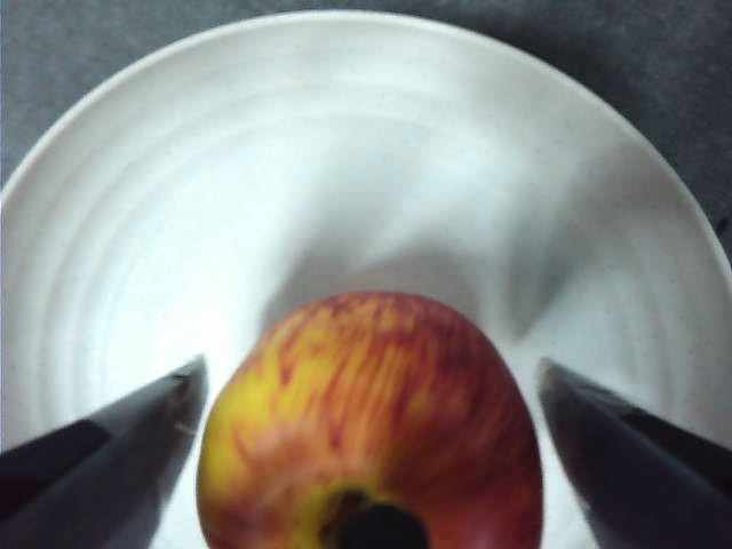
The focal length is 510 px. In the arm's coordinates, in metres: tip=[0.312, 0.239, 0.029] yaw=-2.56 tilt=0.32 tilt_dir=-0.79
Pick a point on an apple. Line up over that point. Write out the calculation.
Apple: at (372, 422)
Going straight down, the gripper lands at: (374, 372)
Offset right in the image ≈ 0.002 m
Offset up in the image ≈ 0.005 m, ignoring height (the point only appears below the landing spot because of the viewpoint)
Image right, in the arm's axes = (cos(yaw), sin(yaw)) = (cos(-2.56), sin(-2.56)) = (-0.836, -0.549)
Image up, in the arm's axes = (-sin(yaw), cos(yaw)) = (0.549, -0.836)
Move = offset right × image right + offset up × image up = 0.002 × (-0.836, -0.549) + 0.005 × (0.549, -0.836) = (0.001, -0.005) m
New position = tip + move = (0.312, 0.239) + (0.001, -0.005) = (0.313, 0.234) m
Distance to move = √(0.001² + (-0.005)²) = 0.005 m
Already lined up (within 0.02 m)? 0.005 < 0.02, so yes
